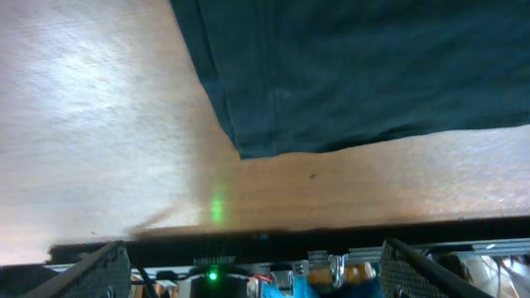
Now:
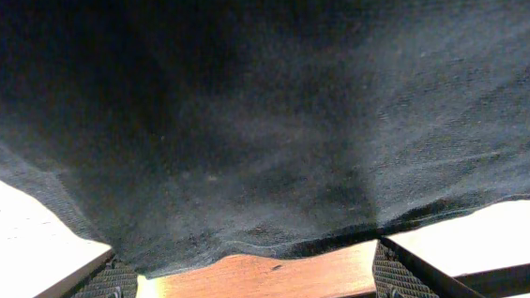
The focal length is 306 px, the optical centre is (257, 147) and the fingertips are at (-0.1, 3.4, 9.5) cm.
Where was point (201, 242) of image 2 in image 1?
[274, 137]
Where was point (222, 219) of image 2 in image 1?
[288, 124]
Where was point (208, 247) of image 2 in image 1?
[277, 142]
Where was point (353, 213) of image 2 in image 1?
[355, 126]
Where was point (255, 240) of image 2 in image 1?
[302, 139]
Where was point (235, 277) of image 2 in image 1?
[286, 178]
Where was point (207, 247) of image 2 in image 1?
[276, 141]
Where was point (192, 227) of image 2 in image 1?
[272, 126]
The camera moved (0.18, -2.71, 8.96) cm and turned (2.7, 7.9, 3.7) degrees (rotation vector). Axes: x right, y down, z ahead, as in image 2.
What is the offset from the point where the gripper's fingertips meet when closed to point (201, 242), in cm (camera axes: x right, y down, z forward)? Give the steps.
Same point in image 1: (274, 137)
Lens distortion: small
Without the rotation = (274, 137) rotated by (-2.7, -7.9, -3.7) degrees = (232, 152)
Disparity in y = 152 - 242 = -90 px
Pixels from centre = 152 - 147 = 5 px
Depth = (focal length * move down - pixels from centre * move ahead) / disparity = (306 * (-2.71) - 5 * 8.96) / (-90) = (-829.26 - 44.8) / (-90) = -874.06 / (-90) = 9.7 cm
Right of the camera = (x - centre x) * depth / focal length = (201 - 257) * 9.7 / 306 = -1.8 cm
Down from the camera = (y - centre y) * depth / focal length = (242 - 147) * 9.7 / 306 = 3.0 cm
Offset = (right, down, depth) - fingertips = (-1.8, 3.0, 9.7) - (-0.1, 3.4, 9.5) = (-1.7, -0.4, 0.2) cm
Would closing now pinch that exact spot? yes
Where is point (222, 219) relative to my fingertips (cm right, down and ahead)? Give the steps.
Same point in image 1: (288, 124)
Lens distortion: small
Without the rotation = (288, 124) rotated by (-2.7, -7.9, -3.7) degrees = (245, 138)
Disparity in y = 138 - 219 = -81 px
Pixels from centre = 138 - 147 = -9 px
Depth = (focal length * move down - pixels from centre * move ahead) / disparity = (306 * (-2.71) - (-9) * 8.96) / (-81) = (-829.26 - (-80.64)) / (-81) = -748.62 / (-81) = 9.2 cm
Right of the camera = (x - centre x) * depth / focal length = (222 - 257) * 9.2 / 306 = -1.1 cm
Down from the camera = (y - centre y) * depth / focal length = (219 - 147) * 9.2 / 306 = 2.2 cm
Offset = (right, down, depth) - fingertips = (-1.1, 2.2, 9.2) - (-0.1, 3.4, 9.5) = (-1.0, -1.2, -0.3) cm
Would closing now pinch that exact spot? maybe
